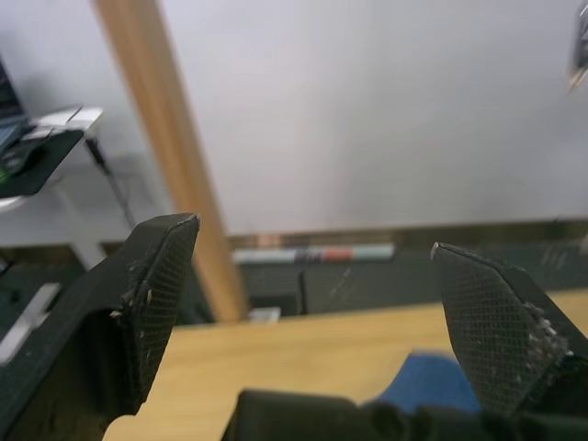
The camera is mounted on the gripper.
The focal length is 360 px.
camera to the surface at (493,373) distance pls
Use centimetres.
7 cm

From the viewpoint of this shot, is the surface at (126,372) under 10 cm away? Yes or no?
yes

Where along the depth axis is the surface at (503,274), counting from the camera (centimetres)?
8 cm

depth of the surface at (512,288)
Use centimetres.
7 cm

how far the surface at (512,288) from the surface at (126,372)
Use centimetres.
8 cm

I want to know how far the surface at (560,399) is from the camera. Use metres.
0.06 m

